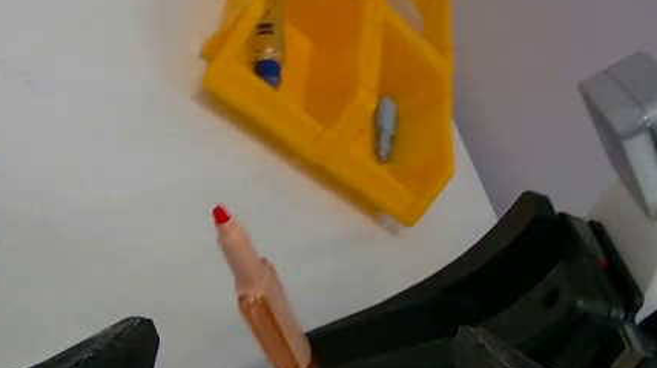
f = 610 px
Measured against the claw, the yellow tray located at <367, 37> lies right.
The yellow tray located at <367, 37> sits 53.2 cm from the camera.
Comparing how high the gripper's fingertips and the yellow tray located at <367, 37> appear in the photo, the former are lower.
